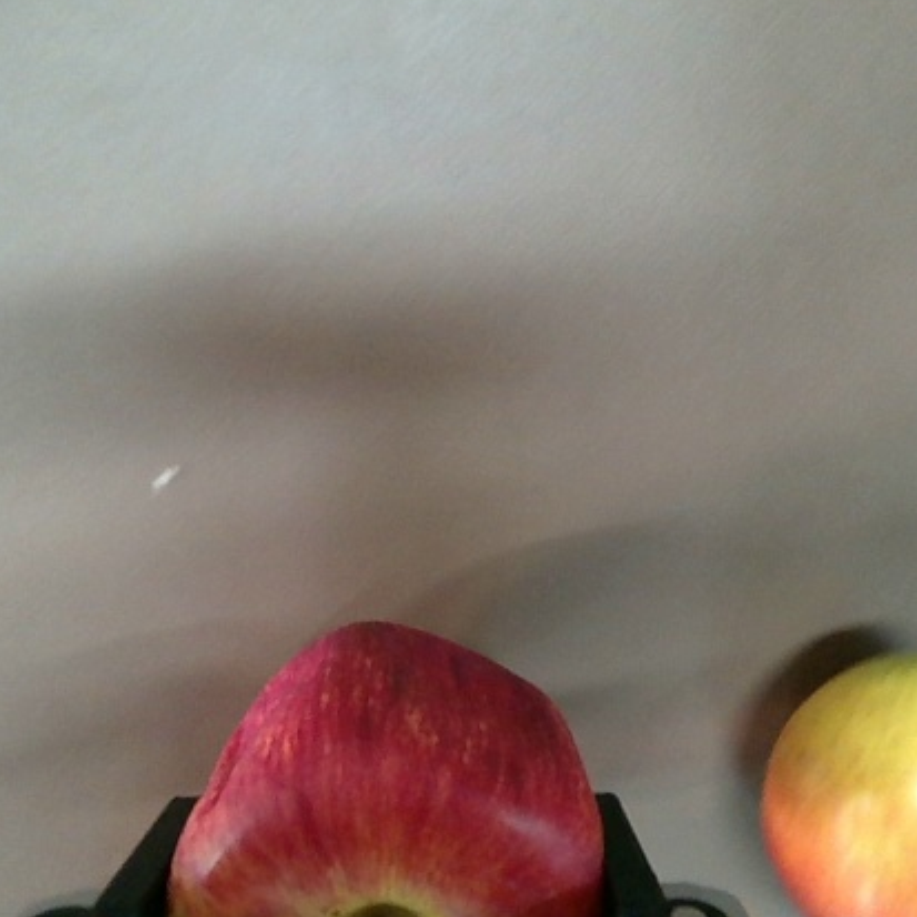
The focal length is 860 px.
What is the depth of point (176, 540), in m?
0.172
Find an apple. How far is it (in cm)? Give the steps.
Pixel: (387, 820)
Endpoints: (185, 825), (600, 825)
Apparent size = 600 - 185 = 415 px
Physical size ~ 6.1 cm
Depth = focal length * physical size / apparent size = 860 * 6.1 / 415 = 12.6 cm
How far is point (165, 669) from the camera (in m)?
0.182
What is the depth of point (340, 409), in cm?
16.7
